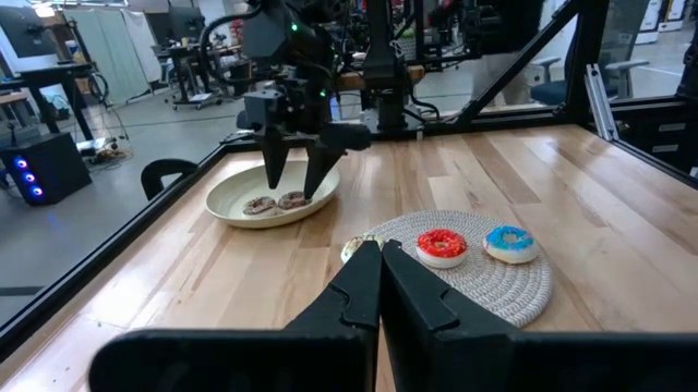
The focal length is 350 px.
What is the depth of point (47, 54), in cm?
344.8
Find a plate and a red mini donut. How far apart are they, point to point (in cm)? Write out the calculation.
Plate: pixel (243, 186), depth: about 58.7 cm
Red mini donut: pixel (442, 243), depth: about 36.5 cm
Offset in the image plane: about 28.1 cm
Depth offset = 58.7 - 36.5 = 22.2 cm
Straight-line distance = sqrt(offset in the image plane^2 + depth offset^2) = sqrt(28.1^2 + 22.2^2) = 35.8 cm
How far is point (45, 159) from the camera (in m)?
2.859
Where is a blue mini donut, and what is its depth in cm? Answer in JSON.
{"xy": [509, 244], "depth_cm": 34.9}
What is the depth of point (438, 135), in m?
0.750
